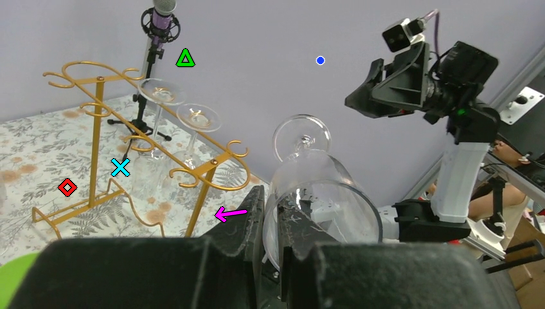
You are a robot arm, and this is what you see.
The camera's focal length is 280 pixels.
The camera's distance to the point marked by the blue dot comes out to 82cm.
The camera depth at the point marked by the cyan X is 74cm.
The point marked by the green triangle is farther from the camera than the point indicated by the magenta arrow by 22cm.
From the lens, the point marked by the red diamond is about 62cm away.
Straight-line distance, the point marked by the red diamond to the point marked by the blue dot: 74cm.
